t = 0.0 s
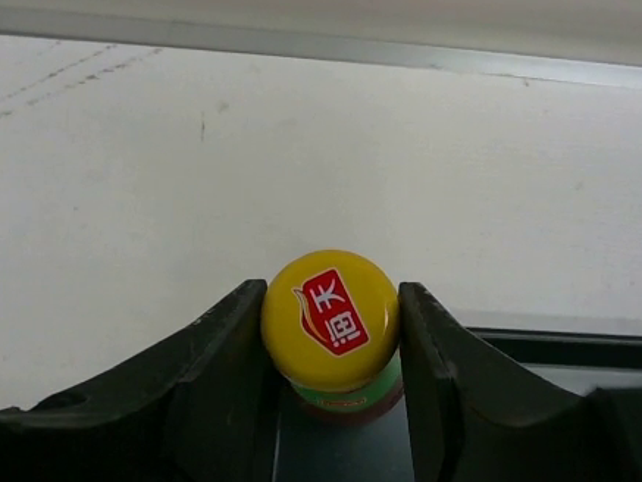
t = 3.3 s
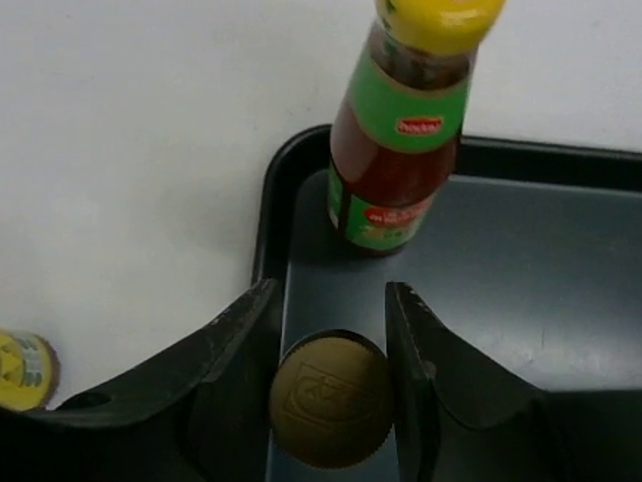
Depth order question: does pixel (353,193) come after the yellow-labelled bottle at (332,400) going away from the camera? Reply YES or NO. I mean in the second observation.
YES.
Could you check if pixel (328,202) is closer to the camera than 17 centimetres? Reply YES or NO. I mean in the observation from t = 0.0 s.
NO.
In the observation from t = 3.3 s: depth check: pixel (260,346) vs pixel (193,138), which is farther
It's pixel (193,138).
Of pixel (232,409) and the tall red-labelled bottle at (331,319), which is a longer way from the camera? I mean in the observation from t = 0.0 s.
The tall red-labelled bottle at (331,319) is the farther one.
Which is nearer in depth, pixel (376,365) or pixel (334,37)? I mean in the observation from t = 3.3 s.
That's pixel (376,365).
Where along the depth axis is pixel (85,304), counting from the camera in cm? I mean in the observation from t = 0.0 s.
Depth: 36.4 centimetres.
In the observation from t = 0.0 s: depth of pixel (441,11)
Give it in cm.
It's 39.5 centimetres away.
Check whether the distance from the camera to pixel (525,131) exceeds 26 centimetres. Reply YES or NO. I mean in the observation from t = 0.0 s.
YES.
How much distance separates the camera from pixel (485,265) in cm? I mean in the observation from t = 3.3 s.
I'd estimate 31.5 centimetres.
